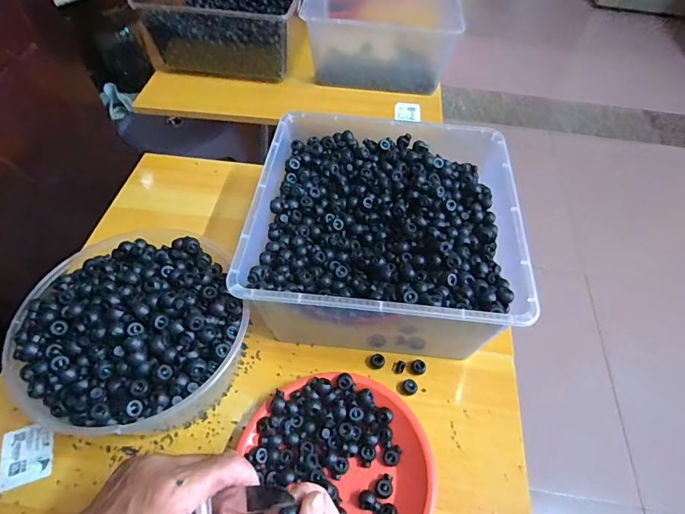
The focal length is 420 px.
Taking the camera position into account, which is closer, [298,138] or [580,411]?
[298,138]

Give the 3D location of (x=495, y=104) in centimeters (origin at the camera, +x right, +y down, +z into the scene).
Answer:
(57.5, -57.2, 155.5)

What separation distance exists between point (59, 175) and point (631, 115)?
175.7 cm

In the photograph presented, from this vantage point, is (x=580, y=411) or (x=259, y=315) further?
(x=580, y=411)

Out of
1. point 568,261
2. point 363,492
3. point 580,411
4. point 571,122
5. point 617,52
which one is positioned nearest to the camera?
point 363,492

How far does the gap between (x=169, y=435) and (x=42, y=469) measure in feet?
0.405

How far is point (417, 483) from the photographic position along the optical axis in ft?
1.352

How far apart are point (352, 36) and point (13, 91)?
61.6 centimetres

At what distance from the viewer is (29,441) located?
1.471 feet

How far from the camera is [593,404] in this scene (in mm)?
976

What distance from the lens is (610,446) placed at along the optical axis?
2.970 feet

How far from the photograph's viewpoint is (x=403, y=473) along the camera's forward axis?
0.424m

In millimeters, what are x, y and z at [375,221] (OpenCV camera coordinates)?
(42, -46, 532)

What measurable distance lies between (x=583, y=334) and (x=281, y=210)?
0.920m

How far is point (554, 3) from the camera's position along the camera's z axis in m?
2.115

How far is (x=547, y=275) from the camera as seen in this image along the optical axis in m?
1.177

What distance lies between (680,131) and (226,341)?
5.781ft

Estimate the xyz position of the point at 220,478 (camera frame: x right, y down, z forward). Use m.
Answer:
(-0.084, 0.153, 0.290)

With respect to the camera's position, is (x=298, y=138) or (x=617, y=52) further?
(x=617, y=52)

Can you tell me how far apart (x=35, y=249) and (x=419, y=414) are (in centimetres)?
66.8

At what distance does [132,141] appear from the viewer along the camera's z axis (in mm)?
1046

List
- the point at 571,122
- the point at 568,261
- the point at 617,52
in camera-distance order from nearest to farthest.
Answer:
the point at 568,261, the point at 571,122, the point at 617,52

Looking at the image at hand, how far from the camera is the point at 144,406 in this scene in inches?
15.14
